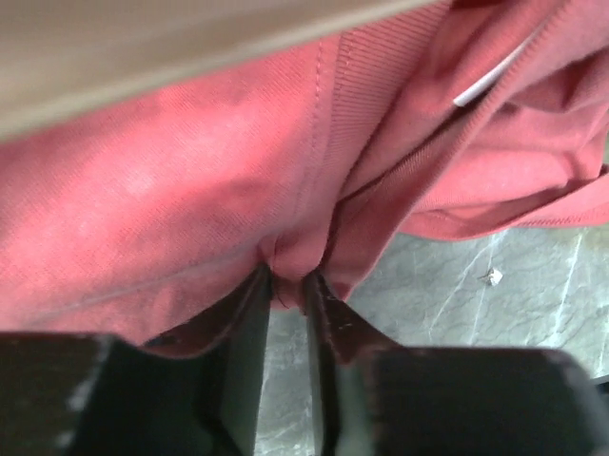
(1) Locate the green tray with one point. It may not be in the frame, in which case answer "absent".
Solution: absent
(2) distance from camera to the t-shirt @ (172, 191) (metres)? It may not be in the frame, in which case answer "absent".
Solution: 0.089
